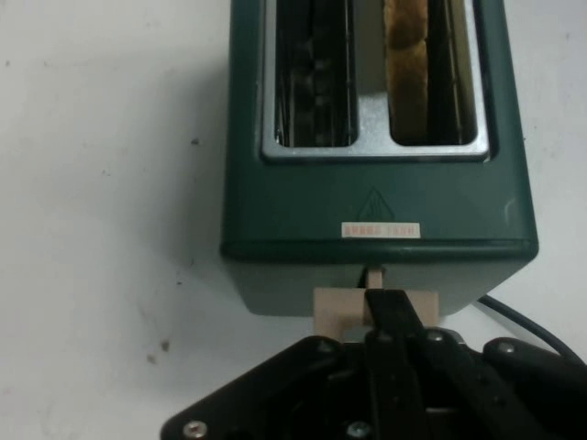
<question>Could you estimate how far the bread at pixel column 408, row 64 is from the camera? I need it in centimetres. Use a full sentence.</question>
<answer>From the look of it, the bread at pixel column 408, row 64 is 22.5 centimeters from the camera.</answer>
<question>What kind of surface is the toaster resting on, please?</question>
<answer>A white surface with some crumbs or specks.</answer>
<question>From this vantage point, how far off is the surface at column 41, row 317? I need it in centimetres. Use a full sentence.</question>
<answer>The surface at column 41, row 317 appears at a camera distance of 37.7 centimeters.</answer>
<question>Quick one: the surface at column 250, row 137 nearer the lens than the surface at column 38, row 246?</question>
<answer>Yes.</answer>
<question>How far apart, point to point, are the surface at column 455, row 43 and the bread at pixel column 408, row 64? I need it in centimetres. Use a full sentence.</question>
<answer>Measured in 3D, the distance from the surface at column 455, row 43 to the bread at pixel column 408, row 64 is 4.6 centimeters.</answer>
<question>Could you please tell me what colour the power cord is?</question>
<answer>The power cord is black.</answer>
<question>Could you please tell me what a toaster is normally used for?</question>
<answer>It is normally used for browning slices of bread with heat.</answer>
